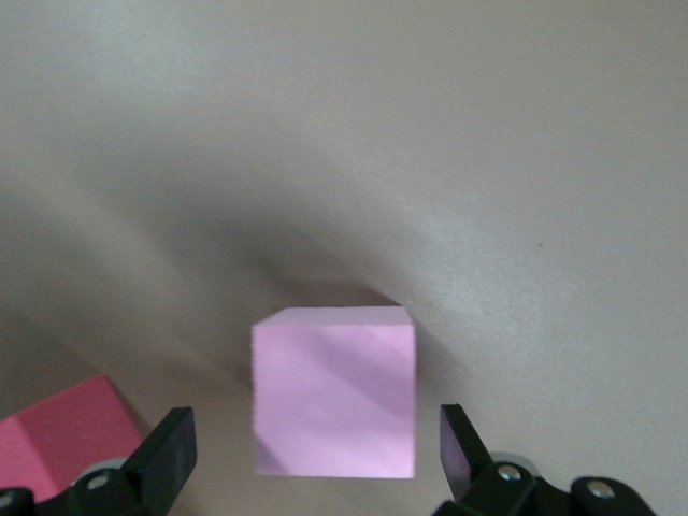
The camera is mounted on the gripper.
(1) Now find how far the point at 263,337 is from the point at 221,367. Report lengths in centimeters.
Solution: 7.1
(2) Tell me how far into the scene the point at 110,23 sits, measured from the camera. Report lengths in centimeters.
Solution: 22.2
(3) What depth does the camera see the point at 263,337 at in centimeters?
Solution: 16.5
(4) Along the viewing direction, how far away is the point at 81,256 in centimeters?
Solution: 22.5
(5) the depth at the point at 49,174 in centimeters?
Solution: 22.5
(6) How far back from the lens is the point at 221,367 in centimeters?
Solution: 22.2
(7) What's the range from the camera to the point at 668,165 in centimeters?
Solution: 20.6
